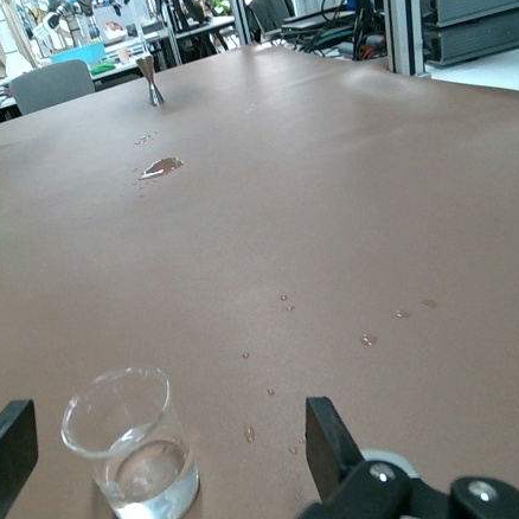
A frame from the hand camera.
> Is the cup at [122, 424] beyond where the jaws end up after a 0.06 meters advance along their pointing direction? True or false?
True.
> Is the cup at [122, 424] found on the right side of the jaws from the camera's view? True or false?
False.
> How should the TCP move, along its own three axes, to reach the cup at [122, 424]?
0.033 meters left, 0.055 meters down, 0.084 meters forward.
